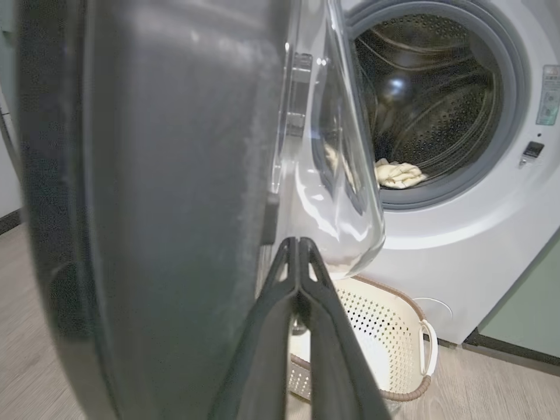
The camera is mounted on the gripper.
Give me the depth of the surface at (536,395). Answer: ~571 millimetres
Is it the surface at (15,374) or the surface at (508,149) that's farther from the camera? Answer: the surface at (15,374)
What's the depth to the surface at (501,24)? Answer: ~324 millimetres
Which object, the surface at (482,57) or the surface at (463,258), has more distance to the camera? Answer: the surface at (463,258)
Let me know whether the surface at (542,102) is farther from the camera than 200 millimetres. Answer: yes
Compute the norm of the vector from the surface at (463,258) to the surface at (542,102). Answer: ~281 millimetres
